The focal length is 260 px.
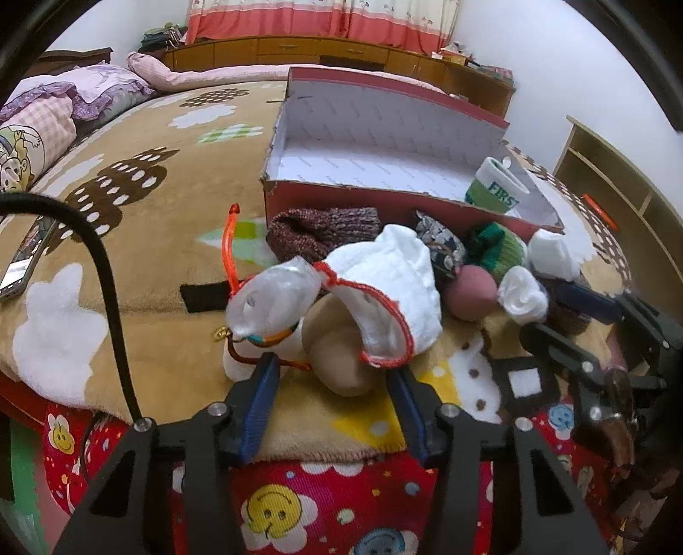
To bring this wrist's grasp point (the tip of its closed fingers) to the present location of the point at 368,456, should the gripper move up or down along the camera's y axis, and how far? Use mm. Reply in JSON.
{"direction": "down", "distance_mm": 49}

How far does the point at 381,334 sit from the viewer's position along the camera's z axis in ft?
0.32

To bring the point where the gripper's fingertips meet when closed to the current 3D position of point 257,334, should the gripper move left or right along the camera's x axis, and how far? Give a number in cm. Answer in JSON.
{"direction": "left", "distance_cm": 2.8}

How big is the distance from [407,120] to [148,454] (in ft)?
1.14

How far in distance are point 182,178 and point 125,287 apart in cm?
13.5

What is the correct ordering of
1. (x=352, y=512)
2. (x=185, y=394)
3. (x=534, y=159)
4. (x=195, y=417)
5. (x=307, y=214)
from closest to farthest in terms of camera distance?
1. (x=195, y=417)
2. (x=352, y=512)
3. (x=185, y=394)
4. (x=307, y=214)
5. (x=534, y=159)

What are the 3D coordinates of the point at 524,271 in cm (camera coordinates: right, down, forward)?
(10.9, -1.2, 11.7)

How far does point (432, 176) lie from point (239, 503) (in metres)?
0.33

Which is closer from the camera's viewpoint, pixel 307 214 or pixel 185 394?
pixel 185 394

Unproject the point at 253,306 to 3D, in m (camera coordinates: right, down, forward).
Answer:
(-0.028, 0.005, 0.093)

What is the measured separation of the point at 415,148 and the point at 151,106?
3.061 feet

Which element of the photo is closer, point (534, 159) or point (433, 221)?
point (433, 221)

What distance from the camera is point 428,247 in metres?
0.15

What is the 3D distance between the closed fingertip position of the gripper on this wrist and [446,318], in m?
0.09

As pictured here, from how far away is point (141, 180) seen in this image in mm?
229

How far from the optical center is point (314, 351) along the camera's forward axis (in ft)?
0.38

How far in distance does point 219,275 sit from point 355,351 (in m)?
0.10

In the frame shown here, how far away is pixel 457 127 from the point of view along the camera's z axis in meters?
0.25

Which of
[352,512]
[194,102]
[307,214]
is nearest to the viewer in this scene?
[352,512]

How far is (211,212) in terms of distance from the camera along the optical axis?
0.19 metres

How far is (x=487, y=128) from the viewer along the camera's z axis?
238 mm

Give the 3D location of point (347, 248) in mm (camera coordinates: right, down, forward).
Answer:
(7, -19, 112)

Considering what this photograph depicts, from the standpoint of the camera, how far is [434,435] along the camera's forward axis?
0.07 meters

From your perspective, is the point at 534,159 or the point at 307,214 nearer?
the point at 307,214

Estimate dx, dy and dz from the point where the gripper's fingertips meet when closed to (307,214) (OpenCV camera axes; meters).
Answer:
(-0.013, -0.079, 0.012)

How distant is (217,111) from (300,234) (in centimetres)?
54.9

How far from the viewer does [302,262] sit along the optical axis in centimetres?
9.4
